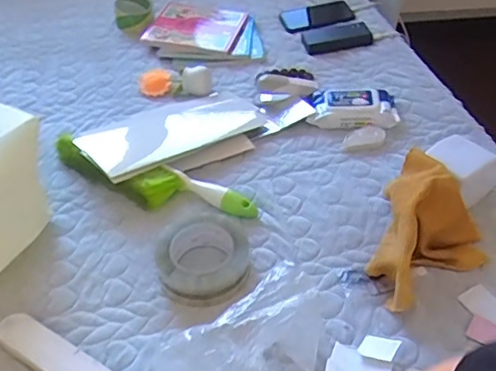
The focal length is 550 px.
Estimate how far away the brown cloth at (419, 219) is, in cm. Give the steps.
Edges: (411, 148), (482, 266)
True span: about 18.1 cm
Apparent span = sqrt((482 - 411)^2 + (266 - 148)^2) = 138 px
Depth = focal length * true span / apparent span = 550 * 18.1 / 138 = 72.1 cm
